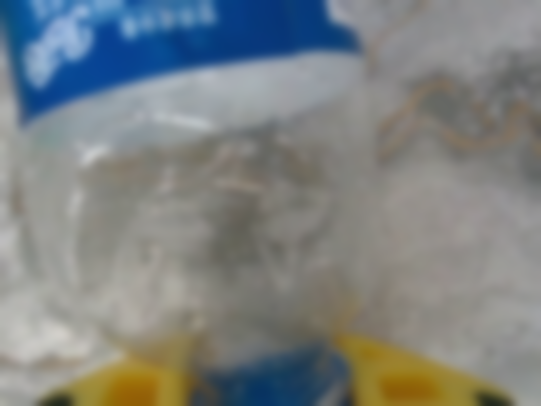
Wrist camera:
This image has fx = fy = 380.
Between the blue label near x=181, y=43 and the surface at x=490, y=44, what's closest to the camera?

The blue label near x=181, y=43.

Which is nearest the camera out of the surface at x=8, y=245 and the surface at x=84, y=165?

The surface at x=84, y=165.

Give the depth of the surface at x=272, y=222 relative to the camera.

Roughly 6.4 cm.

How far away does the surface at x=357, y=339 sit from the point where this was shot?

Roughly 8.5 cm.

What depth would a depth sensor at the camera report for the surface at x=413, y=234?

Roughly 9.9 cm.

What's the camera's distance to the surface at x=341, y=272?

Roughly 7.1 cm.

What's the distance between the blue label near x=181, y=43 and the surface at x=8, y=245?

Roughly 9.4 cm.

